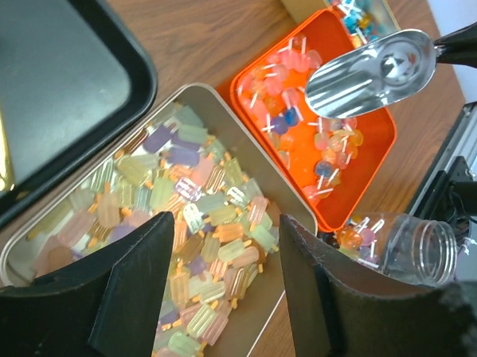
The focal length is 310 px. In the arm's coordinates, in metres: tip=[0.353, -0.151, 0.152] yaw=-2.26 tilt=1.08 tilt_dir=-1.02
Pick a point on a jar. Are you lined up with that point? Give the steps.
Jar: pixel (405, 246)
Spot straight below the gripper: (149, 217)
Error right in the image ≈ 0.224 m
Error up in the image ≈ -0.029 m
Image right, in the arm's axes = (cos(yaw), sin(yaw)) = (cos(-2.26), sin(-2.26)) = (-0.636, -0.772)
Image up, in the arm's axes = (-sin(yaw), cos(yaw)) = (0.772, -0.636)
Move = error right * image right + error up * image up = 0.224 * (-0.636, -0.772) + (-0.029) * (0.772, -0.636) = (-0.165, -0.154) m
New position = tip + move = (0.353, -0.151) + (-0.165, -0.154) = (0.188, -0.305) m
Distance to move = sqrt((-0.165)^2 + (-0.154)^2) = 0.226 m
Lined up (within 0.02 m)? 0.226 >= 0.02, so no
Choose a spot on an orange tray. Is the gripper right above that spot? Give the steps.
Orange tray: pixel (377, 142)
Spot straight below the gripper: (149, 217)
Error right in the image ≈ 0.288 m
Error up in the image ≈ 0.094 m
Image right, in the arm's axes = (cos(yaw), sin(yaw)) = (cos(-2.26), sin(-2.26)) = (-0.636, -0.772)
Image up, in the arm's axes = (-sin(yaw), cos(yaw)) = (0.772, -0.636)
Move = error right * image right + error up * image up = 0.288 * (-0.636, -0.772) + 0.094 * (0.772, -0.636) = (-0.111, -0.282) m
New position = tip + move = (0.353, -0.151) + (-0.111, -0.282) = (0.242, -0.433) m
Distance to move = sqrt((-0.111)^2 + (-0.282)^2) = 0.303 m
Lined up (within 0.02 m)? 0.303 >= 0.02, so no
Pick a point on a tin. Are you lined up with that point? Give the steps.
Tin: pixel (246, 145)
Spot straight below the gripper: (149, 217)
Error right in the image ≈ 0.073 m
Error up in the image ≈ 0.063 m
Image right, in the arm's axes = (cos(yaw), sin(yaw)) = (cos(-2.26), sin(-2.26)) = (-0.636, -0.772)
Image up, in the arm's axes = (-sin(yaw), cos(yaw)) = (0.772, -0.636)
Move = error right * image right + error up * image up = 0.073 * (-0.636, -0.772) + 0.063 * (0.772, -0.636) = (0.002, -0.096) m
New position = tip + move = (0.353, -0.151) + (0.002, -0.096) = (0.355, -0.247) m
Distance to move = sqrt(0.002^2 + (-0.096)^2) = 0.096 m
Lined up (within 0.02 m)? 0.096 >= 0.02, so no
